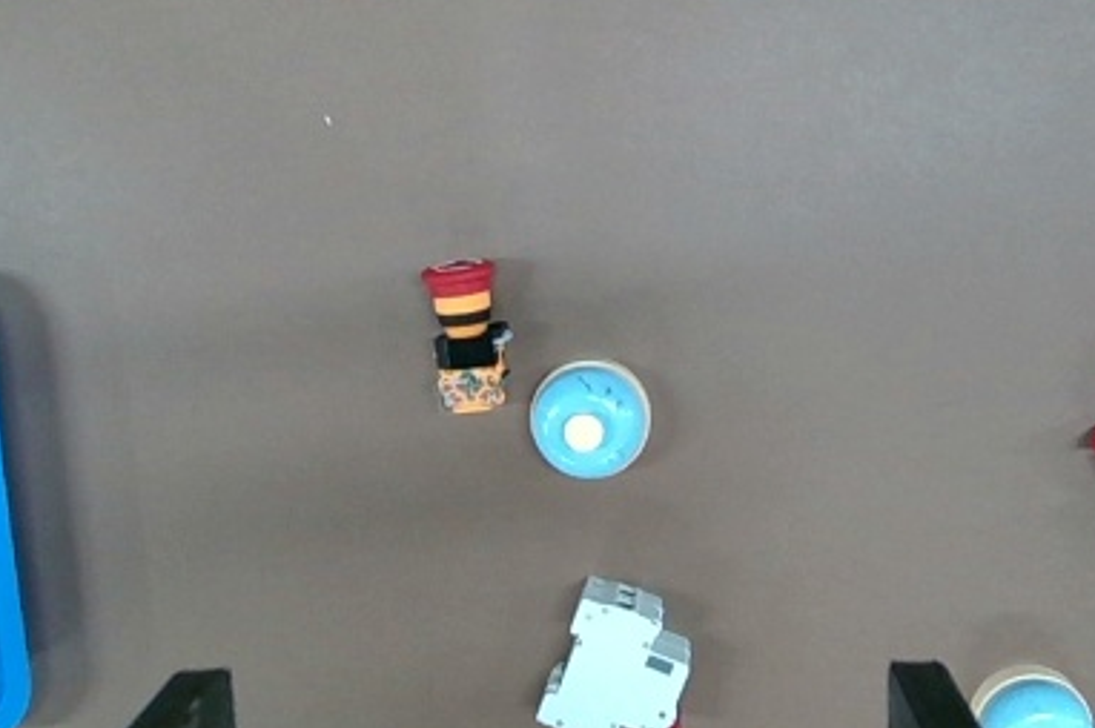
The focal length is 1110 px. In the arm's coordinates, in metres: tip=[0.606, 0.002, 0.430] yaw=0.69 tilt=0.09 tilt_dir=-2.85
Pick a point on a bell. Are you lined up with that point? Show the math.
Bell: pixel (591, 417)
Going straight down, the gripper lands at: (674, 328)
Gap right in the image ≈ -0.041 m
Gap up in the image ≈ -0.042 m
Image right, in the arm's axes = (cos(yaw), sin(yaw)) = (cos(0.69), sin(0.69)) = (0.771, 0.637)
Image up, in the arm's axes = (-sin(yaw), cos(yaw)) = (-0.637, 0.771)
Move = gap right × image right + gap up × image up = -0.041 × (0.771, 0.637) + (-0.042) × (-0.637, 0.771) = (-0.005, -0.058) m
Goal = tip + move = (0.606, 0.002) + (-0.005, -0.058) = (0.601, -0.056) m
Distance to move = √((-0.005)² + (-0.058)²) = 0.058 m
Lined up (within 0.02 m)? 0.058 ≥ 0.02, so no
